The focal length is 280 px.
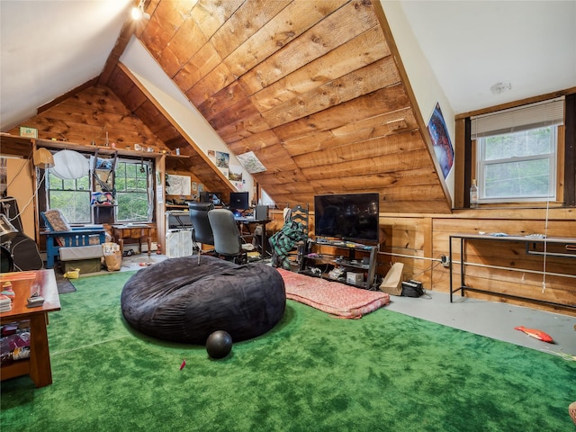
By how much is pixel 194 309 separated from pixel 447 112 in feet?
10.7

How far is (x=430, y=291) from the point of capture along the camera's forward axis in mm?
3312

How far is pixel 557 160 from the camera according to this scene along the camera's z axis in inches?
108

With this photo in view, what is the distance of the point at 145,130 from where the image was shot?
18.9 ft

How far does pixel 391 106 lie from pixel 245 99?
1.87m

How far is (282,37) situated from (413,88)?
1.32m

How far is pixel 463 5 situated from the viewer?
2.20 m

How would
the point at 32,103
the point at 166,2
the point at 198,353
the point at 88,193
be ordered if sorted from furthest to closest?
the point at 88,193 → the point at 32,103 → the point at 166,2 → the point at 198,353

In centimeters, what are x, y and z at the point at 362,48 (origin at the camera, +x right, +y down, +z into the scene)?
(63, -141, 235)

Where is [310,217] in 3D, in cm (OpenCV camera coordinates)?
(38, 2, 464)

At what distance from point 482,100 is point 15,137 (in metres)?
6.26

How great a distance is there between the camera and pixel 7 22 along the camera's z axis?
1.75m

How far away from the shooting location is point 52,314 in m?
2.45

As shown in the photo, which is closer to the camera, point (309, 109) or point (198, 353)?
point (198, 353)

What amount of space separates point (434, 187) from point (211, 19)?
9.75ft

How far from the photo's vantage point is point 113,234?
17.4ft

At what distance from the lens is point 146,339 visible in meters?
2.00

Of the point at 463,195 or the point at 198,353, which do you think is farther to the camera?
the point at 463,195

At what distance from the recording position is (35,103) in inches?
155

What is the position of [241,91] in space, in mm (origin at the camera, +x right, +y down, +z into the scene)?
(-583, -1569, 3510)

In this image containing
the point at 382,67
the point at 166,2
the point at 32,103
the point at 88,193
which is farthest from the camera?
the point at 88,193

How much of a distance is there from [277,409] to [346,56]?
2.67 m
